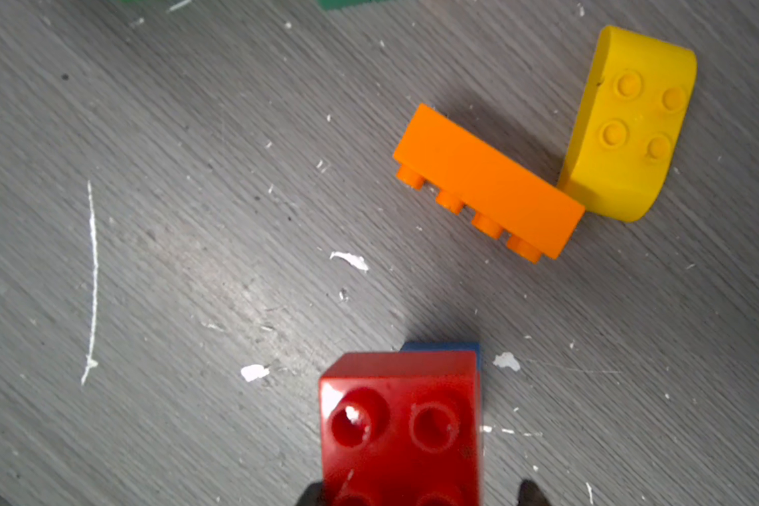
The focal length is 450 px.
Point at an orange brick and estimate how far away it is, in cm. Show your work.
Pixel: (442, 156)
Endpoints: (403, 136), (568, 240)
Size in pixels = √((568 - 403)² + (240 - 136)²) = 195 px
Real size ≈ 6.1 cm
Distance from the camera = focal length · real size / size in pixels = 450 · 6.1 / 195 = 14.1 cm
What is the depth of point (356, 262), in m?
0.178
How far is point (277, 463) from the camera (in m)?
0.187
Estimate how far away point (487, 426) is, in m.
0.184
